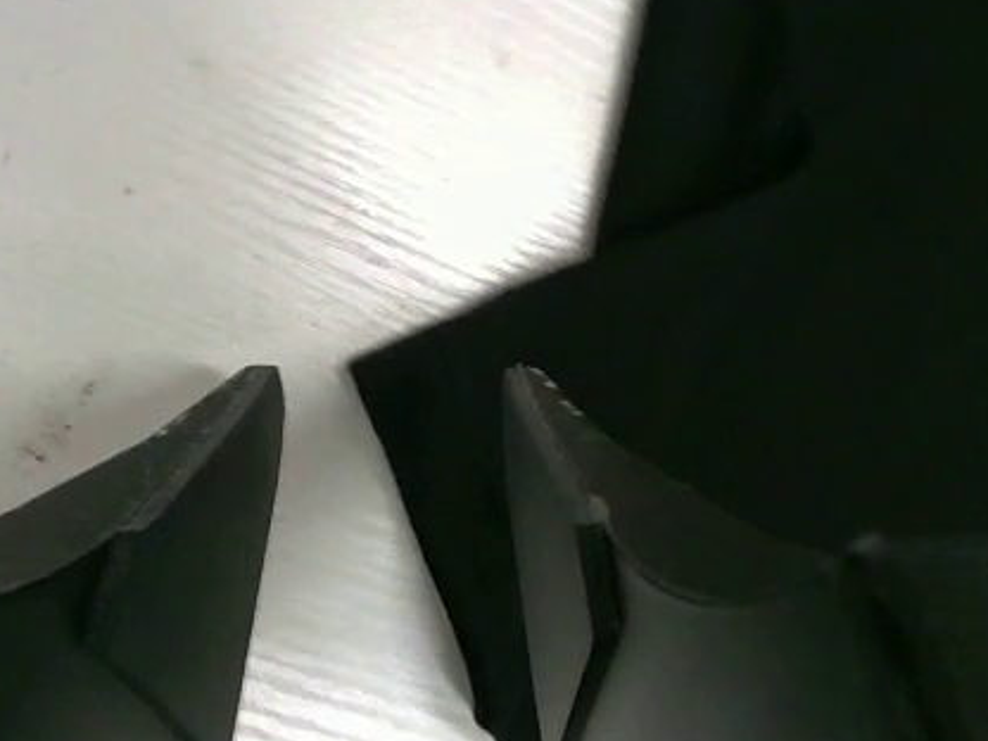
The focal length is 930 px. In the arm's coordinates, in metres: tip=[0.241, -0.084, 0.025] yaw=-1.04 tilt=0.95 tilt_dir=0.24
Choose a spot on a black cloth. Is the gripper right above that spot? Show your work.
Black cloth: pixel (879, 295)
Going straight down, the gripper lands at: (352, 380)
Gap right in the picture ≈ 0.121 m
Gap up in the picture ≈ 0.015 m
Picture right, in the arm's axes = (cos(yaw), sin(yaw)) = (cos(-1.04), sin(-1.04)) = (0.506, -0.862)
Picture up, in the arm's axes = (-sin(yaw), cos(yaw)) = (0.862, 0.506)
Move = gap right × picture right + gap up × picture up = 0.121 × (0.506, -0.862) + 0.015 × (0.862, 0.506) = (0.074, -0.097) m
Goal = tip + move = (0.241, -0.084) + (0.074, -0.097) = (0.315, -0.181) m
Length of the move = √(0.074² + (-0.097)²) = 0.122 m
Lined up (within 0.02 m)? 0.122 ≥ 0.02, so no
